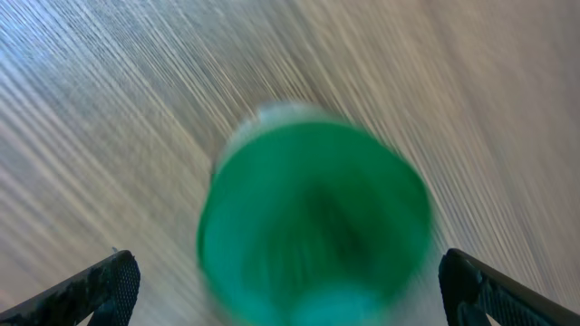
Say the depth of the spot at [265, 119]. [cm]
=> 15.3 cm
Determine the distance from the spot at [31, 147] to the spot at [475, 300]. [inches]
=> 7.7 in
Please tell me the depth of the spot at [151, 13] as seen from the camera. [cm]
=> 13.5 cm
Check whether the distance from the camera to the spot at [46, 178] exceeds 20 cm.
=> no
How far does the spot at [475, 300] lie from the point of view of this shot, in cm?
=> 7.5 cm
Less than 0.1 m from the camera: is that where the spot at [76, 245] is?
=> no
